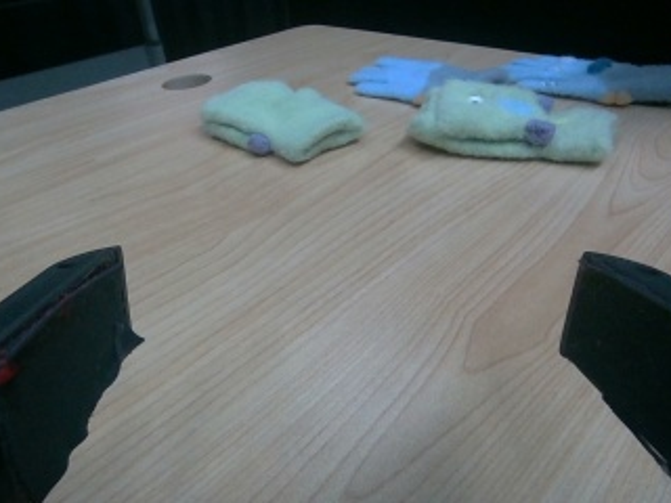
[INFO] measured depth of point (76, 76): 55.2 in
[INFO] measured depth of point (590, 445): 5.3 in
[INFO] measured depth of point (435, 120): 11.0 in
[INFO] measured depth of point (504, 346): 6.5 in
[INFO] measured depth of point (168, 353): 6.6 in
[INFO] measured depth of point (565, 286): 7.5 in
